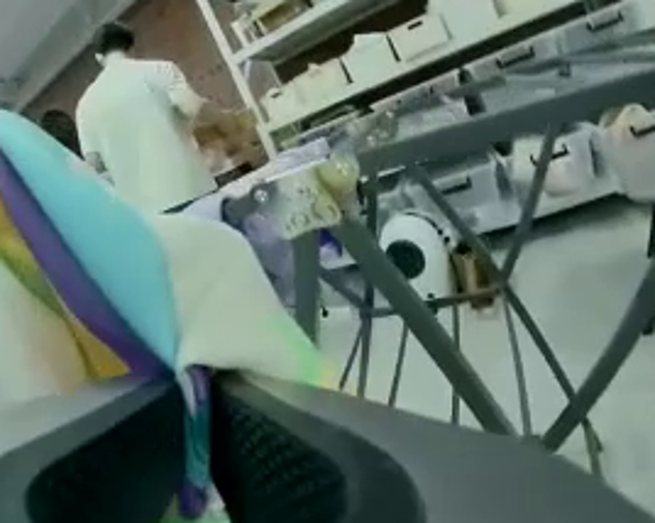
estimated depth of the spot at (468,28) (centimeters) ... 147.9
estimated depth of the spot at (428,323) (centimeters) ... 32.4
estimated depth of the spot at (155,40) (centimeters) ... 239.0
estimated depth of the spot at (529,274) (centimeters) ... 165.8
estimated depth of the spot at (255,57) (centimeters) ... 188.4
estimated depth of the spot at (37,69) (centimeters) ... 275.7
